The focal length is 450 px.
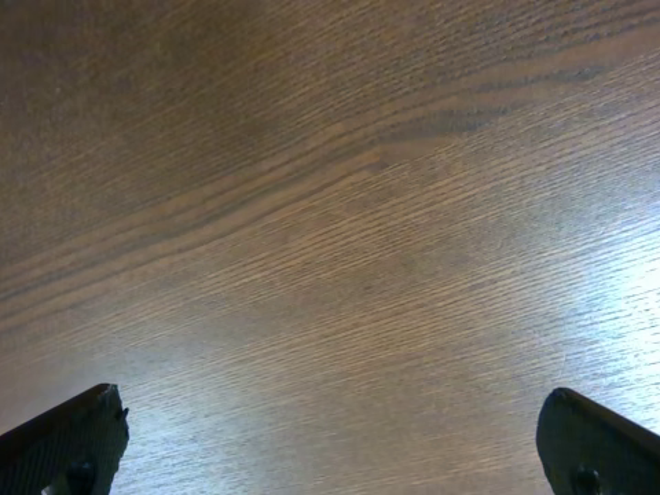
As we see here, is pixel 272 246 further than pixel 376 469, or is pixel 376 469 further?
pixel 376 469

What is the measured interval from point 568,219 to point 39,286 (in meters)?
0.29

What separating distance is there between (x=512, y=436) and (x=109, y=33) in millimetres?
294

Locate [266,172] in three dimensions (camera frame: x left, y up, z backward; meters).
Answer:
(0.032, 0.037, -0.222)

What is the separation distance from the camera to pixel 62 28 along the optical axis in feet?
0.71

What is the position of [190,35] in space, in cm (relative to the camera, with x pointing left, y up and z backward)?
(6.5, 10.0, -20.8)

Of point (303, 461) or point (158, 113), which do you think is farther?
point (303, 461)

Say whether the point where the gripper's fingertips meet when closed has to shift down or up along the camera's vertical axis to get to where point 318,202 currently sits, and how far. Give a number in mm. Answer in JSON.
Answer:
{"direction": "up", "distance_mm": 57}

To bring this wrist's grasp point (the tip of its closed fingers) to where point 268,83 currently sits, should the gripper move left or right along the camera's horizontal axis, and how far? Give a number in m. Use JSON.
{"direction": "left", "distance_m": 0.029}

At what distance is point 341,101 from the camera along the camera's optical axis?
0.21 metres

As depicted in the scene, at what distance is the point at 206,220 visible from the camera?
234 mm

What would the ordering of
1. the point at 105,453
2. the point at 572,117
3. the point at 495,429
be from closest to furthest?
the point at 105,453, the point at 572,117, the point at 495,429

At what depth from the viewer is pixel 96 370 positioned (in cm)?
27.6

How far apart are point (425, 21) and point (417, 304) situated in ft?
0.43

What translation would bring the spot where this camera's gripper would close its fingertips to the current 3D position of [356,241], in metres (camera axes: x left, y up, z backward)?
(-0.013, 0.038, -0.130)

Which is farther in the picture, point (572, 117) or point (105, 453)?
point (572, 117)

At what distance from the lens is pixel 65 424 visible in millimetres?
75

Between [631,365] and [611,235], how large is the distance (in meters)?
0.07

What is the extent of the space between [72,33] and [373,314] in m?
0.20

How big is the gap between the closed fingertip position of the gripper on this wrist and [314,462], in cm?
20.0

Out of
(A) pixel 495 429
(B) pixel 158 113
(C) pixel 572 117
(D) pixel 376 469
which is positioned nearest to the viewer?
(C) pixel 572 117

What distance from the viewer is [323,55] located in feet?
0.66

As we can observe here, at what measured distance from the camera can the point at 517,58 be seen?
0.618 ft

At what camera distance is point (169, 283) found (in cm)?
24.9

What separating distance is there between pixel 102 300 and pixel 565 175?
25.5 centimetres

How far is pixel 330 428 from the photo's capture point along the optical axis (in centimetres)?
26.1

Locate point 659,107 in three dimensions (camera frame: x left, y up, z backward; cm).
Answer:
(-13.9, 5.9, -18.5)
